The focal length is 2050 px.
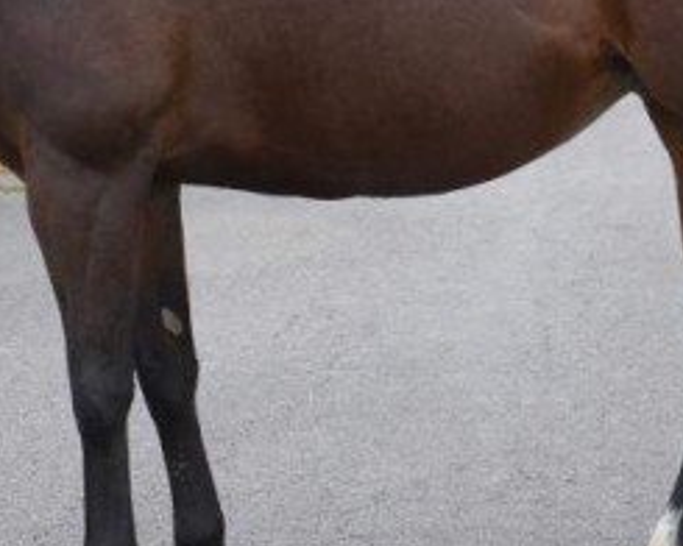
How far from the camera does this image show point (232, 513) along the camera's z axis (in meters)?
5.39

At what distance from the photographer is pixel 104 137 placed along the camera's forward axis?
14.0 ft

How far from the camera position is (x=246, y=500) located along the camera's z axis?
5.52m

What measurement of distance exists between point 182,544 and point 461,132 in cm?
110

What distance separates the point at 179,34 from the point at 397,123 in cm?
50

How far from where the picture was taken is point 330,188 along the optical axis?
4.53m

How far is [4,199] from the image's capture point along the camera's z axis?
1204 centimetres

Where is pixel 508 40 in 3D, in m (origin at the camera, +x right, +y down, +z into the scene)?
(0.35, -0.49, 4.33)

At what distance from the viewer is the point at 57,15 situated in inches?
169

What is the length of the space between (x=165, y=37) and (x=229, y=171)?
353mm

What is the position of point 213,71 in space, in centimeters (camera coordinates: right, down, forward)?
(-27, -43, 433)

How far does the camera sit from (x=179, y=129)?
4.34 m

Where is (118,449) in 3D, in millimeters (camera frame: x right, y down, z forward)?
(-487, 386, 4497)

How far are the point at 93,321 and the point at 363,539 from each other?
1123 millimetres

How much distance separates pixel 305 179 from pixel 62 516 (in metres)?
1.34

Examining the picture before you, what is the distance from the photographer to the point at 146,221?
179 inches

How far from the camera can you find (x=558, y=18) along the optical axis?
4330 mm
